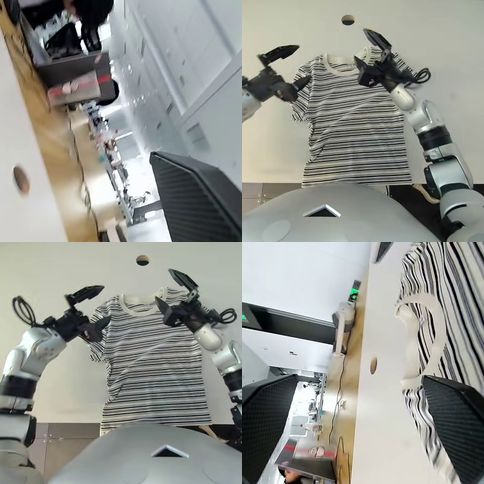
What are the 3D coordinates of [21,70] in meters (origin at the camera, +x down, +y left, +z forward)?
(-0.130, 0.248, 0.548)

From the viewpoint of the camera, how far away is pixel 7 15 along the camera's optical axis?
63.3 cm

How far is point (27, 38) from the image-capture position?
29.13 inches

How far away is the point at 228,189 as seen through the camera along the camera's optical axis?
0.069 metres

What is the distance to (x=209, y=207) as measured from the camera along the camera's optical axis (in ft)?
0.215

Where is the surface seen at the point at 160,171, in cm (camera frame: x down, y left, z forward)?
(2.1, -1.6, 9.5)

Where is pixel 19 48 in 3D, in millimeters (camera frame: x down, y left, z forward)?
(-204, 282, 614)

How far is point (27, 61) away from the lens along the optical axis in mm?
637

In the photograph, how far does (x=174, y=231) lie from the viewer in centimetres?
8.4

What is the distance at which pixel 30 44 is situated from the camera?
73.7cm

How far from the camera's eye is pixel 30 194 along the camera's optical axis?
32.7 centimetres

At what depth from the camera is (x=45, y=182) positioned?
407mm
